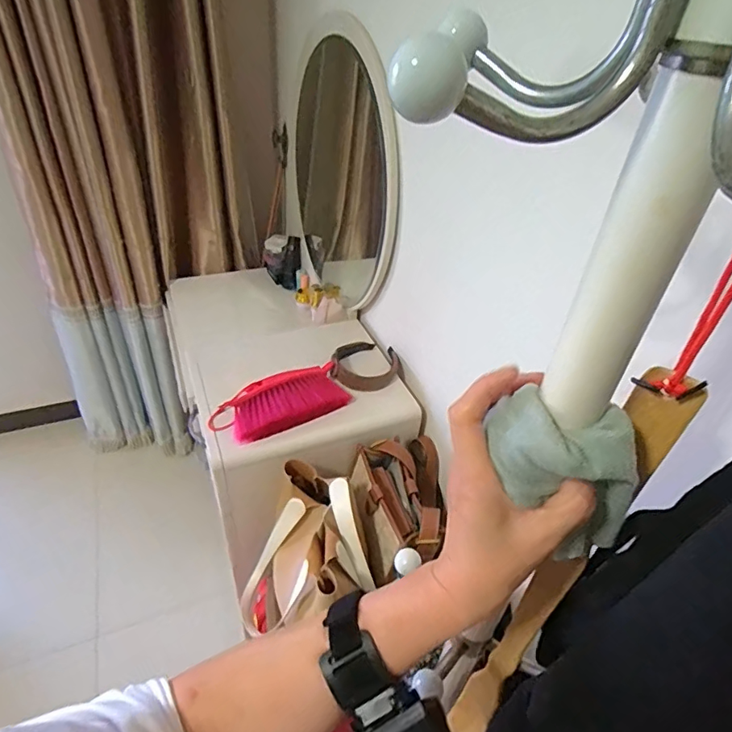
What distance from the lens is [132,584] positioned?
1.82m

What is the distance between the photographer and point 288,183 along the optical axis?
148.8 centimetres

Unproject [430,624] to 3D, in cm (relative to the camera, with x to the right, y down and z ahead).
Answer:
(4.0, 15.9, 30.0)

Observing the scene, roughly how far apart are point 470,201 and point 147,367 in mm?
1236

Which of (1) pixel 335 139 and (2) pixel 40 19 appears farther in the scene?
(1) pixel 335 139

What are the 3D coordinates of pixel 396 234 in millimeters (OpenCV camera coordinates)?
(60, -260, 963)

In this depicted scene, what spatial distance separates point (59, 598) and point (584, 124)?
2293 millimetres

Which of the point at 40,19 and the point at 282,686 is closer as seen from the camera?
the point at 282,686

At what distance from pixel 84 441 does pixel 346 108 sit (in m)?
1.49

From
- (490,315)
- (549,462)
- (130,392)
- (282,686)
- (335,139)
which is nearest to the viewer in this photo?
(549,462)

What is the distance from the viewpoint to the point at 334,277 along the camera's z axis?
1.59m

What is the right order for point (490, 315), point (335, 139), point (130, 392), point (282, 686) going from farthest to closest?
point (130, 392), point (335, 139), point (490, 315), point (282, 686)

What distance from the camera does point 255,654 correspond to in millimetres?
315

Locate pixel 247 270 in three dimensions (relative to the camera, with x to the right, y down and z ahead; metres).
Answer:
(-0.370, -0.297, 1.522)

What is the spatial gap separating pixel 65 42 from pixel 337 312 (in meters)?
0.88

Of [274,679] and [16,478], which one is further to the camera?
[16,478]

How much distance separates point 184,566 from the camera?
182.4 centimetres

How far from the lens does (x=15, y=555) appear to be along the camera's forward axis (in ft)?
6.08

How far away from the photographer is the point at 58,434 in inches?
72.26

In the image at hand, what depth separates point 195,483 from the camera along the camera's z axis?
1.82 meters

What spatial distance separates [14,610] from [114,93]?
184.2 cm

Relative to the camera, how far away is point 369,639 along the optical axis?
303 mm

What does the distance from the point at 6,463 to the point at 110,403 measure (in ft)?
1.62
